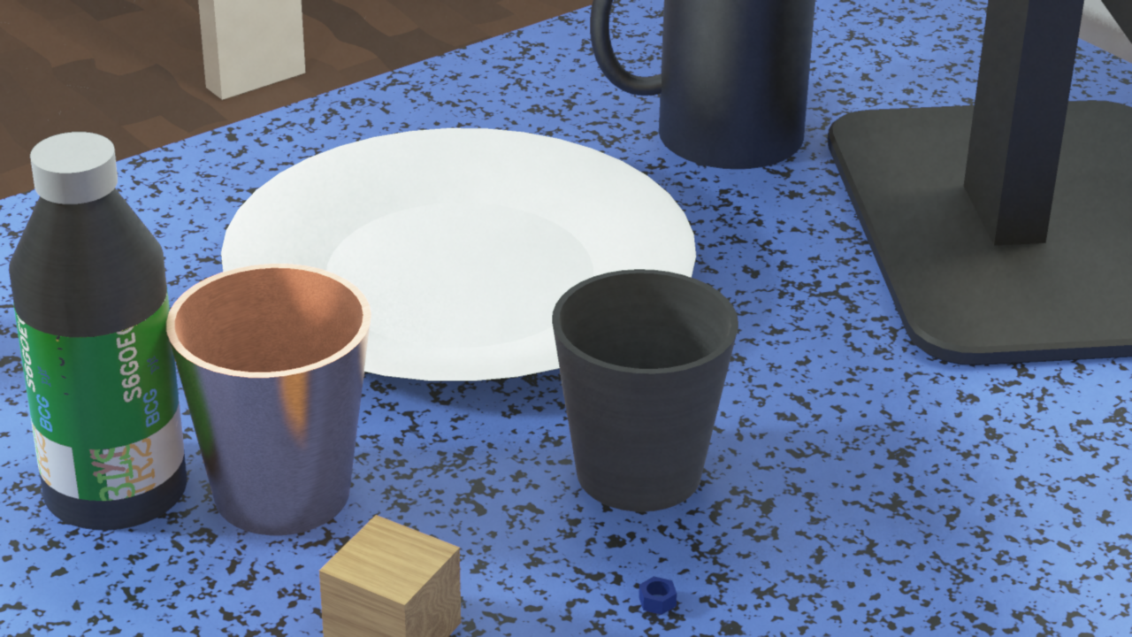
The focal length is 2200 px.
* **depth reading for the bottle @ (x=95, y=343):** 81.6 centimetres
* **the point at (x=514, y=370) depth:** 92.7 centimetres
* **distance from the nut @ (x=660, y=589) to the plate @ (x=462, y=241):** 26.0 centimetres
